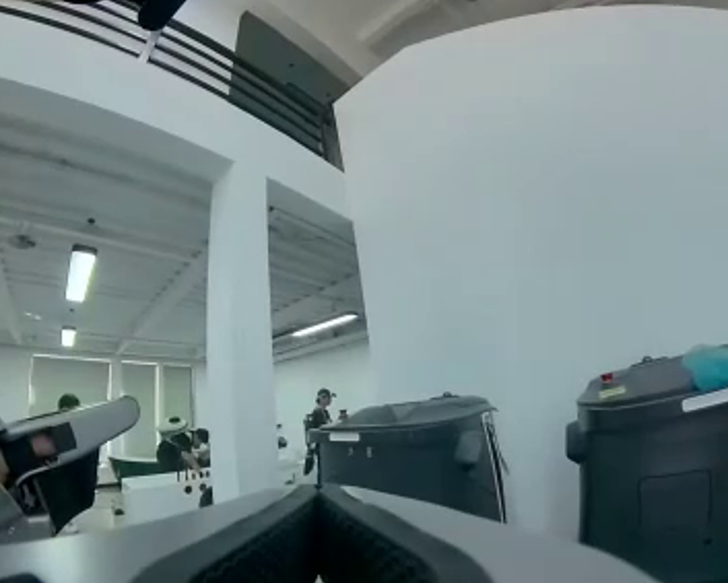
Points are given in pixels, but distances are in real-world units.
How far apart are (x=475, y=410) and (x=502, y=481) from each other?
28.3 cm

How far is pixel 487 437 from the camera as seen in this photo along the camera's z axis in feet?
3.146

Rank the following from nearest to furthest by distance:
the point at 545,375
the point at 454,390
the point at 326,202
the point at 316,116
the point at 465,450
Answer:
the point at 465,450, the point at 545,375, the point at 454,390, the point at 326,202, the point at 316,116

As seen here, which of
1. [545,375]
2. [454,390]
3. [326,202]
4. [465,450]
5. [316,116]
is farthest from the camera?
[316,116]

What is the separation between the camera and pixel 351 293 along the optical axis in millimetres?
3941

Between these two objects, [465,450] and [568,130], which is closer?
[465,450]

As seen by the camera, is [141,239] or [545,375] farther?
[141,239]

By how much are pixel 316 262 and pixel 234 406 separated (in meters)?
2.334

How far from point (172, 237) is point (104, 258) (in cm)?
78.7

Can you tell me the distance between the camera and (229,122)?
1.576 m

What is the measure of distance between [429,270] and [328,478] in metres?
1.260

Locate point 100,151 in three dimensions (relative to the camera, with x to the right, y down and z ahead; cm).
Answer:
(-152.6, -89.6, 141.4)

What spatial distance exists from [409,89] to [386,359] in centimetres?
196.2

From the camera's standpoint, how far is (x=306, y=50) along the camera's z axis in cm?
324.3

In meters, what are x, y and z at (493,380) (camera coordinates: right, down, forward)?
(0.656, 0.428, 1.483)

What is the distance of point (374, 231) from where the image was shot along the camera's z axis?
6.978 ft

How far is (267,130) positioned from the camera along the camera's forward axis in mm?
1813

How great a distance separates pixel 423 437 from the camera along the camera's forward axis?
2.636 ft

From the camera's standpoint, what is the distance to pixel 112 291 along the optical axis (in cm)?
285.4

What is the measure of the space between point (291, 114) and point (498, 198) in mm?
1868

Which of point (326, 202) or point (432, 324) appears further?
point (326, 202)

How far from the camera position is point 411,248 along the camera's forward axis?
75.91 inches

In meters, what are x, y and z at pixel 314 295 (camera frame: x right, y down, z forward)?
(-0.638, 0.049, 4.008)
